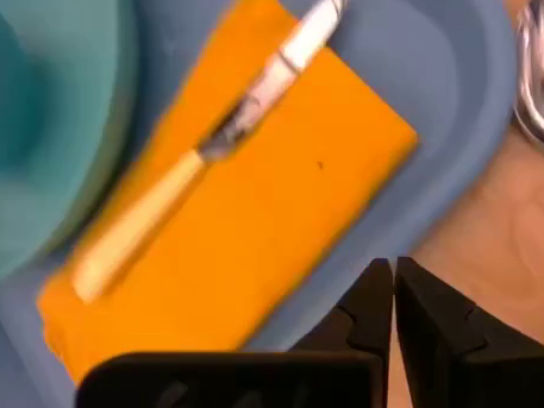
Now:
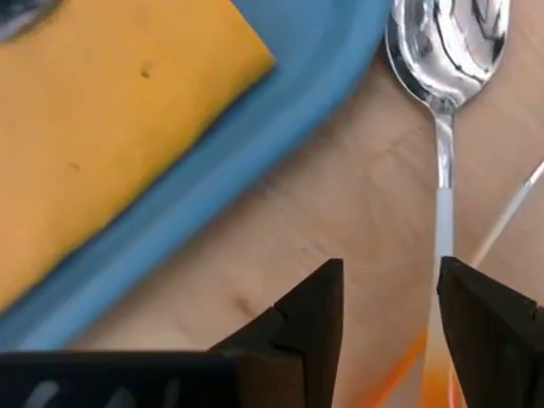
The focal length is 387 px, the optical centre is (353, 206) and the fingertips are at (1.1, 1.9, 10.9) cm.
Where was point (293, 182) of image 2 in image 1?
[445, 236]
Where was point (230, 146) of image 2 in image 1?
[392, 213]
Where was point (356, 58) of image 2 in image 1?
[491, 130]
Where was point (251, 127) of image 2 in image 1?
[408, 195]
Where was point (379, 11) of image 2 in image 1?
[508, 90]
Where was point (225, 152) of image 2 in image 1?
[389, 219]
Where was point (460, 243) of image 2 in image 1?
out of view
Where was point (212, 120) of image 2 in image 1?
[374, 194]
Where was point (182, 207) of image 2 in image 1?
[361, 267]
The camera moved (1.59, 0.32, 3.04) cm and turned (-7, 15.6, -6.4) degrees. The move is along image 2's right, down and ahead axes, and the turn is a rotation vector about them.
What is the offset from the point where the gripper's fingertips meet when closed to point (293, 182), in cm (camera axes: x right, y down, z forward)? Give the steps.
Match in image 1: (445, 236)
Lens distortion: small
Corrected for the turn = (445, 236) rotated by (7, -15.6, 6.4) degrees = (337, 192)
Shift in x = 337 - 293 = 44 px
Pixels from centre = 337 - 353 = -16 px
Depth = (focal length * move right - pixels from centre * move ahead) / shift = (387 * 1.59 - (-16) * 3.04) / 44 = (615.33 - (-48.64)) / 44 = 663.97 / 44 = 15.1 cm
Right of the camera = (x - centre x) * depth / focal length = (293 - 353) * 15.1 / 387 = -2.3 cm
Down from the camera = (y - centre y) * depth / focal length = (182 - 206) * 15.1 / 387 = -0.9 cm
From the fingertips = (right, down, depth) - fingertips = (-2.3, -0.9, 15.1) - (1.1, 1.9, 10.9) = (-3.4, -2.8, 4.2) cm
Between the fingers? no
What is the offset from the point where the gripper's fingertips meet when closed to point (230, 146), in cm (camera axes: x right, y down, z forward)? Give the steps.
Match in image 1: (392, 213)
Lens distortion: small
Corrected for the turn = (392, 213) rotated by (7, -15.6, 6.4) degrees = (288, 164)
Shift in x = 288 - 230 = 58 px
Pixels from centre = 288 - 353 = -65 px
Depth = (focal length * move right - pixels from centre * move ahead) / shift = (387 * 1.59 - (-65) * 3.04) / 58 = (615.33 - (-197.6)) / 58 = 812.93 / 58 = 14.0 cm
Right of the camera = (x - centre x) * depth / focal length = (230 - 353) * 14.0 / 387 = -4.4 cm
Down from the camera = (y - centre y) * depth / focal length = (146 - 206) * 14.0 / 387 = -2.2 cm
From the fingertips = (right, down, depth) - fingertips = (-4.4, -2.2, 14.0) - (1.1, 1.9, 10.9) = (-5.5, -4.1, 3.1) cm
Between the fingers? no
